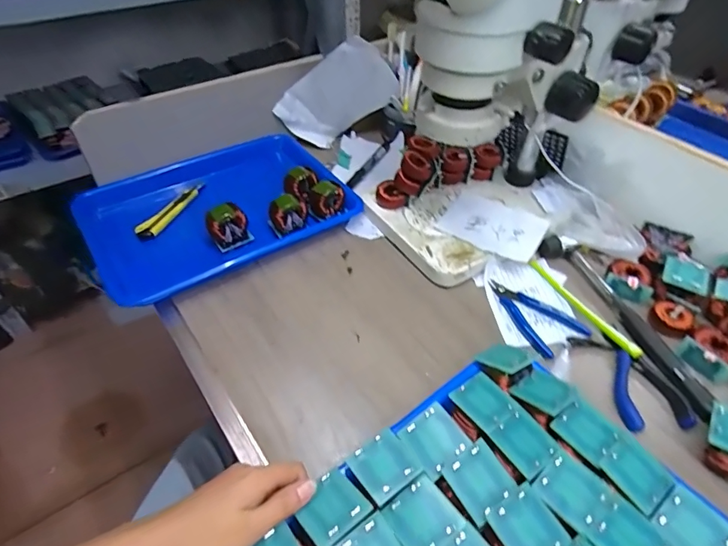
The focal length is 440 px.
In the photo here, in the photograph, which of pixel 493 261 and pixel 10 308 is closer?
pixel 493 261

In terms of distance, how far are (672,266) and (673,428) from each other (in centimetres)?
19.5

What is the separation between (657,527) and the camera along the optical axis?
319 mm

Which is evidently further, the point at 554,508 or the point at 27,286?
the point at 27,286

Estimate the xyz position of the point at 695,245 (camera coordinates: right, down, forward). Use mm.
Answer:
(437, -36, 567)

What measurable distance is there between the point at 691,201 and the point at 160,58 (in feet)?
5.090

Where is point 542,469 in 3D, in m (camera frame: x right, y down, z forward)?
(0.142, 0.155, 0.346)

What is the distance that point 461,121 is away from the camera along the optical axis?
0.470 metres

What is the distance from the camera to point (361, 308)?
55.4 cm

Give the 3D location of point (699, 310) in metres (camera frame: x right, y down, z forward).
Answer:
(0.395, 0.044, 0.505)

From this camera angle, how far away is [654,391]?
17.76 inches

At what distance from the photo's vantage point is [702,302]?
0.506 meters

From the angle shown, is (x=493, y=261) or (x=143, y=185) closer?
(x=493, y=261)

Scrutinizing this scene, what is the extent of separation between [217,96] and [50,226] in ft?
3.503

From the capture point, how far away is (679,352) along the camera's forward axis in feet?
1.543

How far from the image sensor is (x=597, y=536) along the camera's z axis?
314 mm

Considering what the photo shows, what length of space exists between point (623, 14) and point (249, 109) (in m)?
0.567

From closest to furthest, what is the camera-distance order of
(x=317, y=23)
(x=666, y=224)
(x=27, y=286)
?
(x=666, y=224) → (x=27, y=286) → (x=317, y=23)

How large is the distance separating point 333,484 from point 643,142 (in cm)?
57.0

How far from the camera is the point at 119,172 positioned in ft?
2.303

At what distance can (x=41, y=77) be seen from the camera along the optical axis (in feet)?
4.408

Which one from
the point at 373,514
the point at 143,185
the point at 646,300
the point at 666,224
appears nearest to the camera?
the point at 373,514

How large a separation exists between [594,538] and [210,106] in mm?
690
